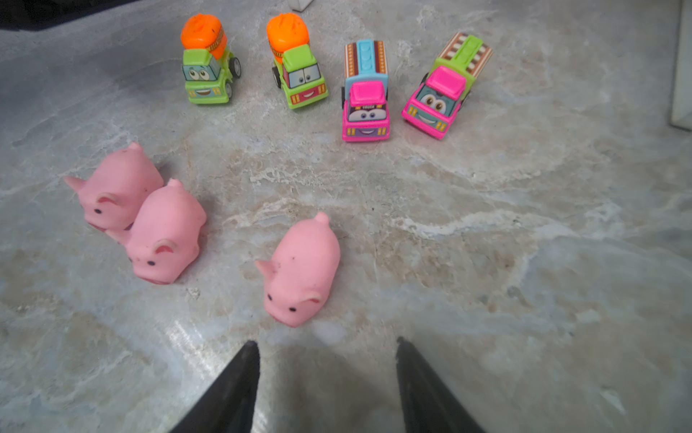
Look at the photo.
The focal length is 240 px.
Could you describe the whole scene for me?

Several small toys sit on a grey, marbled surface. Three pink pigs are in the middle and to the left, and four colourful toy trucks with cartoon faces are lined up behind them. Two dark gripper fingers reach in from the bottom edge.

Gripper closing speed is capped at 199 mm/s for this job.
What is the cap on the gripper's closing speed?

199 mm/s

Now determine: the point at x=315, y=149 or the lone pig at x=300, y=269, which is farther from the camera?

The point at x=315, y=149

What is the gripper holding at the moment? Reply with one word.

Nothing

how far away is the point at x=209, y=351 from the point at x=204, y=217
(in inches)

2.6 inches

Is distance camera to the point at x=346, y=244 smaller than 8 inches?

Yes

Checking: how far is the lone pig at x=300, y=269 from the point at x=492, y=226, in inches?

4.2 inches

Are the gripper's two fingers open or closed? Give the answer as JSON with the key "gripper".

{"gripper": "open"}

